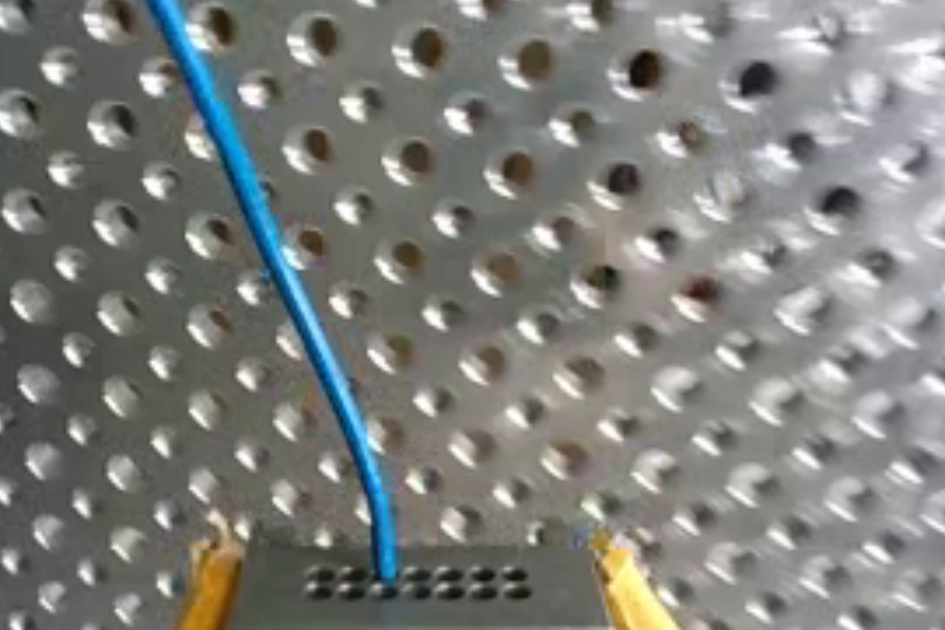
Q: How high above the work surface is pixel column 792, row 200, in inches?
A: Its height is 0.0 inches.
